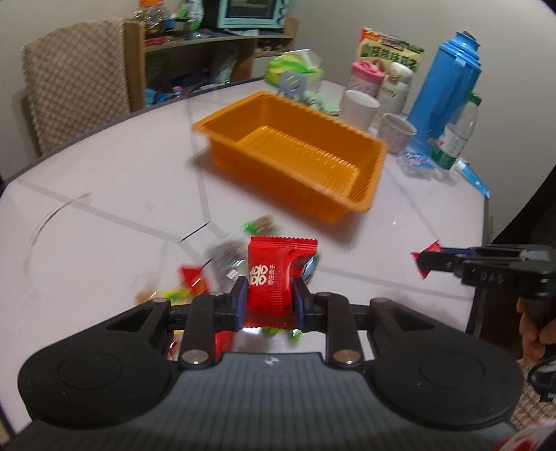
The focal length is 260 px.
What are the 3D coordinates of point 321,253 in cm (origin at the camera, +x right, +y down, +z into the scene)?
(6.6, 4.4, 33.3)

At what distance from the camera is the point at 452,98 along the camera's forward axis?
0.435m

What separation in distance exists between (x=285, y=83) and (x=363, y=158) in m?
0.250

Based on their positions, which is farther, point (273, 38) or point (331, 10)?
point (273, 38)

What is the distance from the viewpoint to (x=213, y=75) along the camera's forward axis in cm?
123.6

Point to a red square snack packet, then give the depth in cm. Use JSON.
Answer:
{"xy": [278, 271], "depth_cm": 14.7}

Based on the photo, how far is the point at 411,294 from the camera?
31.1 cm

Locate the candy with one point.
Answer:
[431, 248]

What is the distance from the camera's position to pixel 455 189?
0.519 m

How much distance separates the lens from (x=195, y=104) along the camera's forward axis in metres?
0.538

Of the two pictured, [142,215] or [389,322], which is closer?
[389,322]

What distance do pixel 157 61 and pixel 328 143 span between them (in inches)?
45.40

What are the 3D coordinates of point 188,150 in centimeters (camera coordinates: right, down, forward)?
(-14.3, -12.0, 42.3)

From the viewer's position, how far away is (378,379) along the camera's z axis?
4.9cm

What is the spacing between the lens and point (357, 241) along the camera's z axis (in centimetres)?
35.7

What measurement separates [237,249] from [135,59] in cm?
90.3

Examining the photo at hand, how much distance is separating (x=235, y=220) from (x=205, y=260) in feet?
0.235

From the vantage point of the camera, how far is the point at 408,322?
0.255 ft

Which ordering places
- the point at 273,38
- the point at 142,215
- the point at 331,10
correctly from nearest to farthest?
1. the point at 142,215
2. the point at 331,10
3. the point at 273,38
